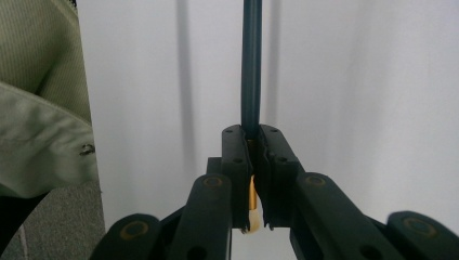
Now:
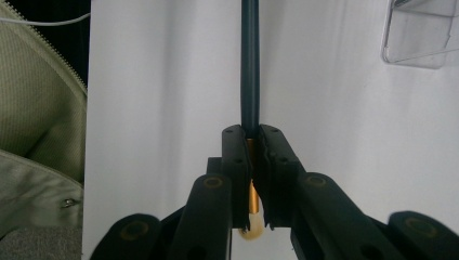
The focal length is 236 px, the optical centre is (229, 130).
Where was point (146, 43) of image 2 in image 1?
out of view
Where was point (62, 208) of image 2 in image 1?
[82, 155]
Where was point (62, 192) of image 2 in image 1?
[77, 136]
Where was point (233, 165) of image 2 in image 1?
on the gripper
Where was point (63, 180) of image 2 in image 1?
[74, 119]
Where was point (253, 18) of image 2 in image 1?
moved
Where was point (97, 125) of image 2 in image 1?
[95, 41]
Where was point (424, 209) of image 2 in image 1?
out of view
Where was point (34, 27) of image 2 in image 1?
out of view
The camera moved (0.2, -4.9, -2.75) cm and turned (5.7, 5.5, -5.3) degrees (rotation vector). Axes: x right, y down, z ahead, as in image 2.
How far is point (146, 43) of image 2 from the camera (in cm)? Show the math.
Same point in image 1: out of view, so can't triangulate
Depth ≈ 17.8 cm
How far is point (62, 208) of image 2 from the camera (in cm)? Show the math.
Same point in image 1: (82, 155)
Lens distortion: small
With the camera's turn undone = (82, 155) rotated by (-5.7, -5.5, 5.3) degrees = (43, 166)
Shift in y = 166 - 208 = -42 px
Pixels from centre = 166 - 130 = 36 px
Depth = (focal length × move down - pixels from centre × move ahead) / shift = (236 × (-4.9) - 36 × (-2.75)) / (-42) = (-1156.4 - (-99)) / (-42) = -1057.4 / (-42) = 25.2 cm
